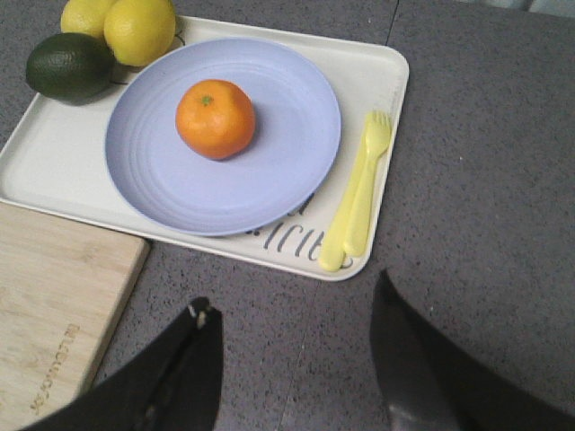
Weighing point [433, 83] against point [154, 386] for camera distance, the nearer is point [154, 386].
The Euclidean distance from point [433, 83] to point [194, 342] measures 43.7 cm.
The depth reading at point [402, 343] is 8.7 cm.
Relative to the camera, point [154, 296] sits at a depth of 38.9 cm.
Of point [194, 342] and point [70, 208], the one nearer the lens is point [194, 342].
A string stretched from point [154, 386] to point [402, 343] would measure 4.7 cm.
